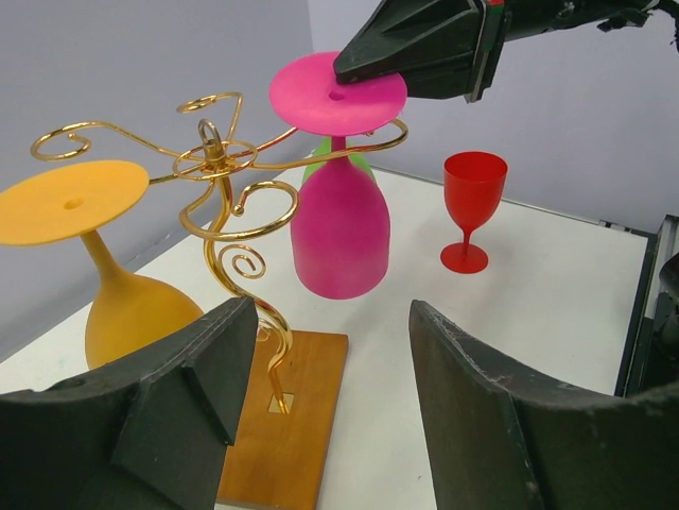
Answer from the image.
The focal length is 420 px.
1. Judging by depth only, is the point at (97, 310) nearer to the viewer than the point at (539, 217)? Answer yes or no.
yes
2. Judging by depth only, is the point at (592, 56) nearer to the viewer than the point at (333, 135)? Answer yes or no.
no
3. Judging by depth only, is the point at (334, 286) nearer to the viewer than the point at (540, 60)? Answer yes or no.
yes
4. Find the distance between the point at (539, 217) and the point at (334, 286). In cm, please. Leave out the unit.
54.1
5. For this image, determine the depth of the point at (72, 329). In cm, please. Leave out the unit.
60.4
